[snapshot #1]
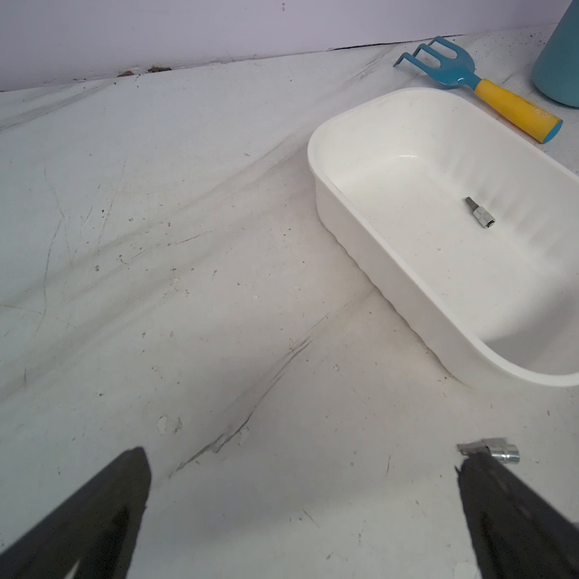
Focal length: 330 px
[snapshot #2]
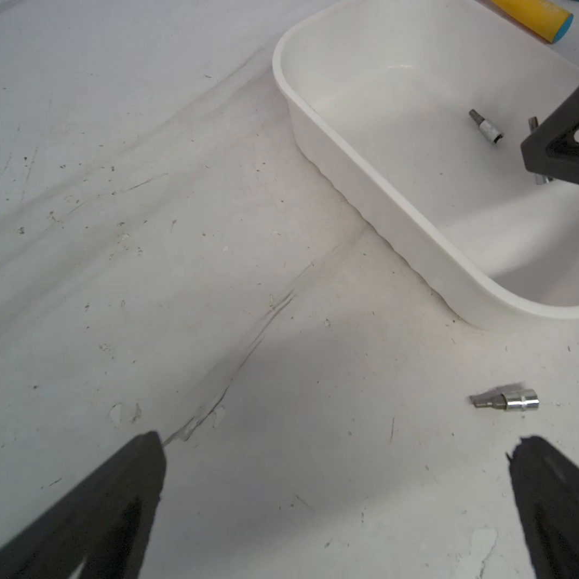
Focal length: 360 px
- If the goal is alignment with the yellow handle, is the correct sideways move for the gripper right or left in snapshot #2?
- Right.
